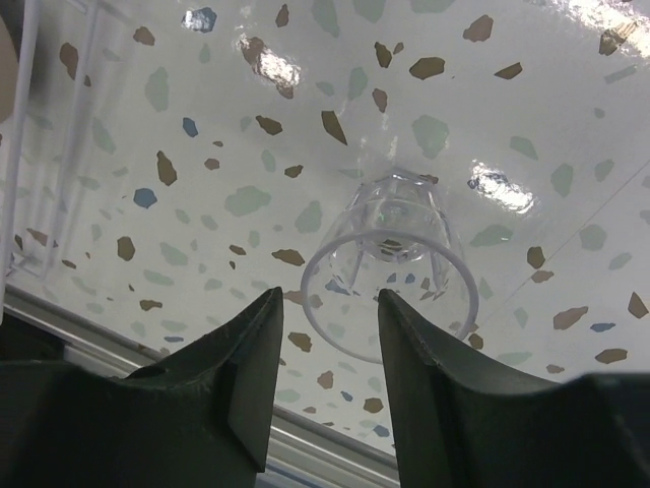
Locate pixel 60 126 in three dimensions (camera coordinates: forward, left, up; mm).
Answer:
(212, 146, 66)

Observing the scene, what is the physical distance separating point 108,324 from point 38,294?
0.185 ft

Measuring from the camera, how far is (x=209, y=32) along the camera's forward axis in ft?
0.563

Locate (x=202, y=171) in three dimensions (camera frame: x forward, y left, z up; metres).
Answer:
(0.211, 0.069, 0.042)

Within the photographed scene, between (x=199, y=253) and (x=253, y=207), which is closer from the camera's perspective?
(x=253, y=207)

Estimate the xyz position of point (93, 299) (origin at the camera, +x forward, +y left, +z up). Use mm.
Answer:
(288, 174, -36)

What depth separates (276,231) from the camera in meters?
0.224

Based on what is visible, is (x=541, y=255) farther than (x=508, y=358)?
No

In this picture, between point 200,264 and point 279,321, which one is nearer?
point 279,321

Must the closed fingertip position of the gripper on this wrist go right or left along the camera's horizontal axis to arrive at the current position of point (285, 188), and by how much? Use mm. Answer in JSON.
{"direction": "left", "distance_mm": 23}

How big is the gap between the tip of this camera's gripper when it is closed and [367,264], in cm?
7.9

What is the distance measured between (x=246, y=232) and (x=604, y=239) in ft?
0.604

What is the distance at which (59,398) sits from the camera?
0.107 feet

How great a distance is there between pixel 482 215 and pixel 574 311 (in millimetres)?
80

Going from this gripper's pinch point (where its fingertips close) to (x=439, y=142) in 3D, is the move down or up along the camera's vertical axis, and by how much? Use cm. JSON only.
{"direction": "up", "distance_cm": 6.6}

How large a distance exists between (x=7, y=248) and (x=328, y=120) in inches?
9.67

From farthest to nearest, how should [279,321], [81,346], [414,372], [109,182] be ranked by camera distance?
1. [81,346]
2. [109,182]
3. [279,321]
4. [414,372]

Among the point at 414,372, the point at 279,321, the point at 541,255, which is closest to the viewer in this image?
the point at 414,372

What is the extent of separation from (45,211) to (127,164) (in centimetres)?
7.9

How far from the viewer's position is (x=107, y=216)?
0.241 m

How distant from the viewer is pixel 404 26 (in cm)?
15.7

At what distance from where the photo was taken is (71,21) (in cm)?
18.0

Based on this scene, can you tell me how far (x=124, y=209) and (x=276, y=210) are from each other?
9.6cm

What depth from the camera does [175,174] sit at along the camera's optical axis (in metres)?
0.215

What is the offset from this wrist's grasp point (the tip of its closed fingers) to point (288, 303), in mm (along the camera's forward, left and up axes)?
(104, 26, -16)

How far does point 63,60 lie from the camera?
0.626ft

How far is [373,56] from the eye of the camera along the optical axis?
0.542 feet
